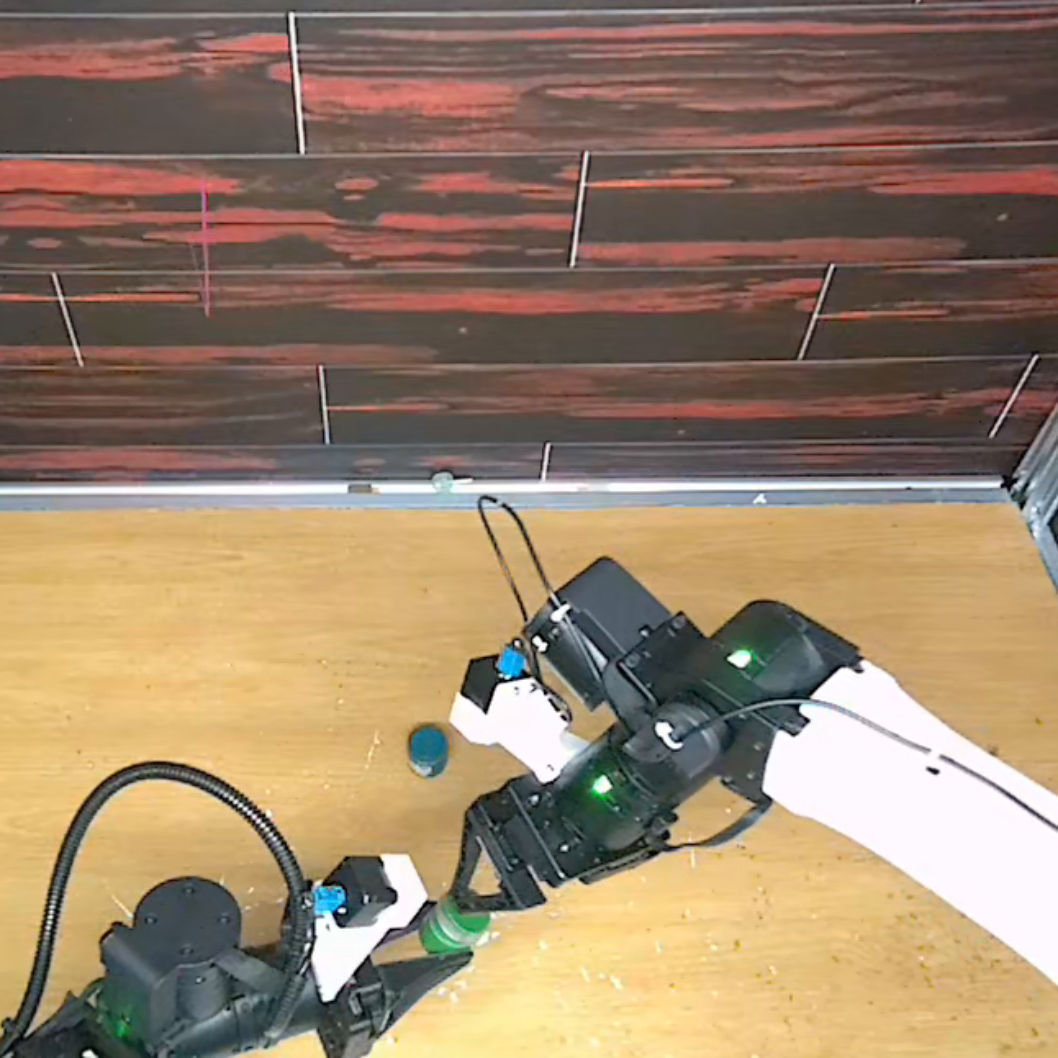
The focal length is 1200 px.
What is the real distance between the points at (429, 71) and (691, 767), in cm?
59.4
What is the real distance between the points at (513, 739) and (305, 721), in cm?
37.9
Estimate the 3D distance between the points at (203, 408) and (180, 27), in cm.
37.7
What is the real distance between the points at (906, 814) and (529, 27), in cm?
64.0
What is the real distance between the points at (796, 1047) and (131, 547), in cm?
74.8
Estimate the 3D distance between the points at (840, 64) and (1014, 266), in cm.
27.3
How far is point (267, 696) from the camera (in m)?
1.080
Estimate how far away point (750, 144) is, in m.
0.948
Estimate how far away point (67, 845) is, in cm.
71.2
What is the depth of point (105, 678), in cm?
109.7
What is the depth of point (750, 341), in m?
1.114
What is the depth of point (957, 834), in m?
0.488
